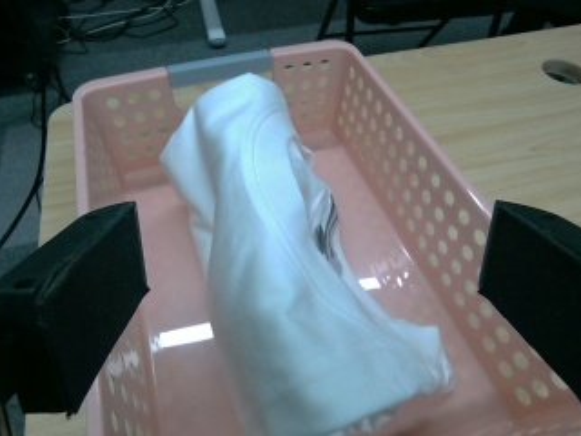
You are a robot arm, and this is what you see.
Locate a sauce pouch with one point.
not visible

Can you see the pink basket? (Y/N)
Y

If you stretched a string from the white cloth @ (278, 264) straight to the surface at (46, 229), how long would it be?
approximately 217mm

